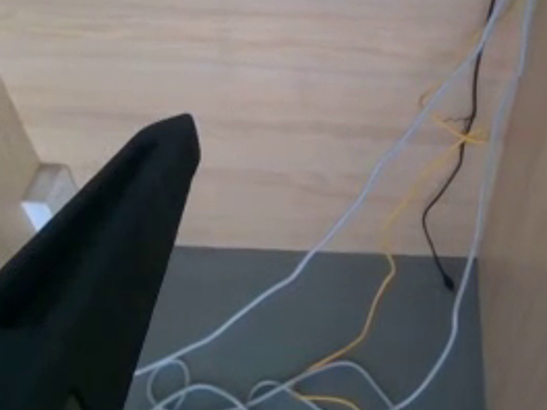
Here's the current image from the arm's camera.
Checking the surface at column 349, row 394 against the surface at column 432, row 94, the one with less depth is the surface at column 432, row 94.
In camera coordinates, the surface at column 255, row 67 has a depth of 99.3 cm.
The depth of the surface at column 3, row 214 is 110.7 cm.
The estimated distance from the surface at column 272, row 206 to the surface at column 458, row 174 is 32.5 cm.
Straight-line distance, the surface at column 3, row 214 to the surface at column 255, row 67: 42.5 cm.
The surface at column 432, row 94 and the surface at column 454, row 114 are 4.7 cm apart.
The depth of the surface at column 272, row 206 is 121.3 cm.
